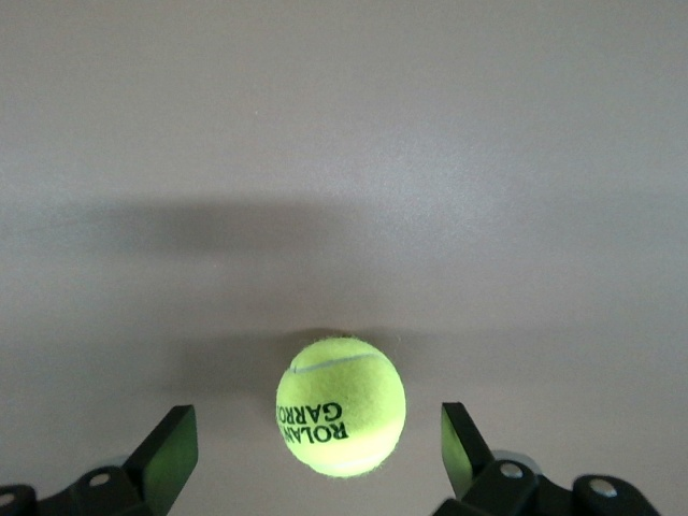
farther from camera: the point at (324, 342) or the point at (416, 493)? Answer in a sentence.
The point at (416, 493) is further.
